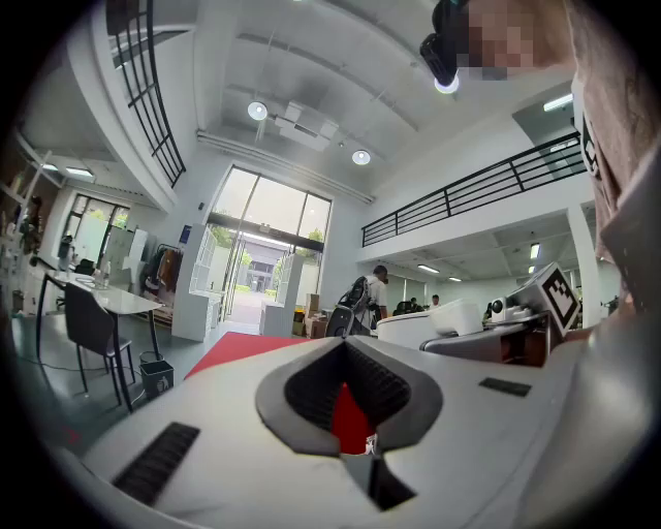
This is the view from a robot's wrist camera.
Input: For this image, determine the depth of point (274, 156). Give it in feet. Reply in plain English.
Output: Depth: 11.2 ft.
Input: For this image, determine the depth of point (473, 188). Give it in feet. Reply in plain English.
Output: Somewhere near 7.3 ft.
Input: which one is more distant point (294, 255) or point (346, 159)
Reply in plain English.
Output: Point (346, 159) is deeper.
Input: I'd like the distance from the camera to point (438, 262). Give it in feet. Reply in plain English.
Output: I'd estimate 14.2 ft.
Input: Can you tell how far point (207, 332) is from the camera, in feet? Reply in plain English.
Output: Roughly 6.1 ft from the viewpoint.
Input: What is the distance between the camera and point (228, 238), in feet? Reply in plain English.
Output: 11.0 ft or so.
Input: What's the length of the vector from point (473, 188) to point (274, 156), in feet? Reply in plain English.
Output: The distance is about 15.0 ft.
